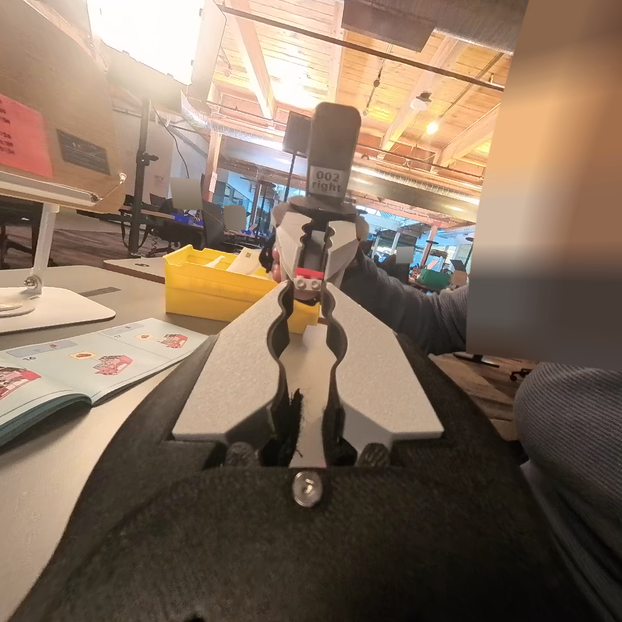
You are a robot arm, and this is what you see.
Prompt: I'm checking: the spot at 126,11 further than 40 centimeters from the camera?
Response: Yes.

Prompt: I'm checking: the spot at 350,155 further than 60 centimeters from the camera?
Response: No.

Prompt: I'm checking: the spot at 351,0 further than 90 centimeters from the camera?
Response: Yes.

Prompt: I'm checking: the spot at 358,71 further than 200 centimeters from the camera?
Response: Yes.

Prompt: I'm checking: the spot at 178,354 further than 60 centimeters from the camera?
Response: No.

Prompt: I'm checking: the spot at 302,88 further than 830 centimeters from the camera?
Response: No.

